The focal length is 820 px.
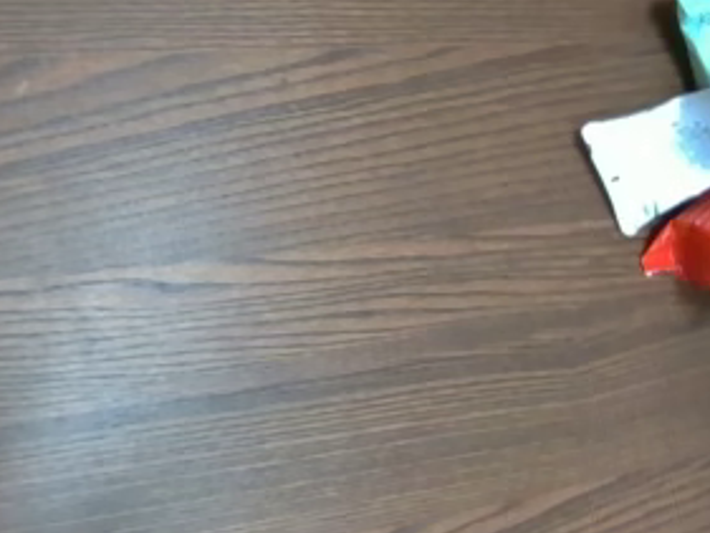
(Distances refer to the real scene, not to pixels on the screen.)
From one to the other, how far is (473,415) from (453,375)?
0.089ft

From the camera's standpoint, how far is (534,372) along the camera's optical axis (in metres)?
0.517

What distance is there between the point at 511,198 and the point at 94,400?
0.286 m

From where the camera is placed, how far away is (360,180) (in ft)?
1.625

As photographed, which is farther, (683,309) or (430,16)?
(683,309)

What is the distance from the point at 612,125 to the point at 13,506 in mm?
430

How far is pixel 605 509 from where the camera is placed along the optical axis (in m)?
0.518

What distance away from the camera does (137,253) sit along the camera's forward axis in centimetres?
43.3

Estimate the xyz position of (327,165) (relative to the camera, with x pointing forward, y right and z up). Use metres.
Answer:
(0.488, -0.018, 0.058)

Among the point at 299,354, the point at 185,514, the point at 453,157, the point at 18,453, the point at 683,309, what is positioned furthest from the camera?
the point at 683,309

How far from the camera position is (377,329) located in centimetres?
48.1

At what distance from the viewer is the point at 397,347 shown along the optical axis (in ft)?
1.587

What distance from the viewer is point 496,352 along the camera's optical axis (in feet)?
1.669

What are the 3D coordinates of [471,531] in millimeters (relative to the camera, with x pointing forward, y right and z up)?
(479, 67, -156)

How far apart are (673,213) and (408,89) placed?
0.666 ft

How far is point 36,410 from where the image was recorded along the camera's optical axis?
1.301ft

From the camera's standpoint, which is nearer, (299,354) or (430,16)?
(299,354)

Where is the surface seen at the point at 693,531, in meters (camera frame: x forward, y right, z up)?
(0.541, 0.217, -0.172)

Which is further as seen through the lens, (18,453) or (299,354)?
(299,354)

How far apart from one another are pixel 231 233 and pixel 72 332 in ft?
0.338

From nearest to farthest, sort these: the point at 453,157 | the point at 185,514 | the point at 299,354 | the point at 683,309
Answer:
the point at 185,514 → the point at 299,354 → the point at 453,157 → the point at 683,309

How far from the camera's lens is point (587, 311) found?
0.541 meters

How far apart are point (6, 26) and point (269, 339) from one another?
21.9cm
